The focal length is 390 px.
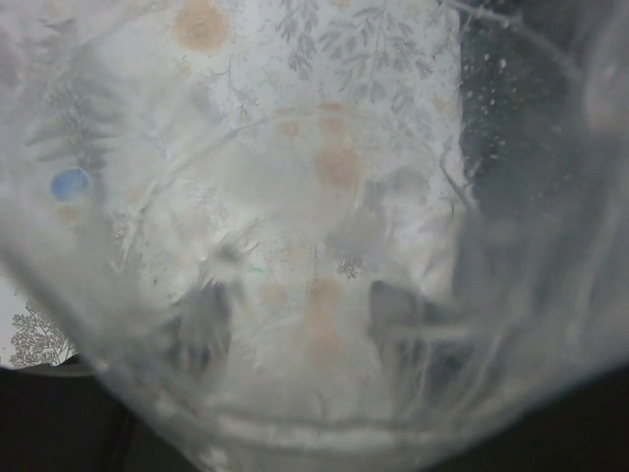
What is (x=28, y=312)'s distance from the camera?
0.918ft
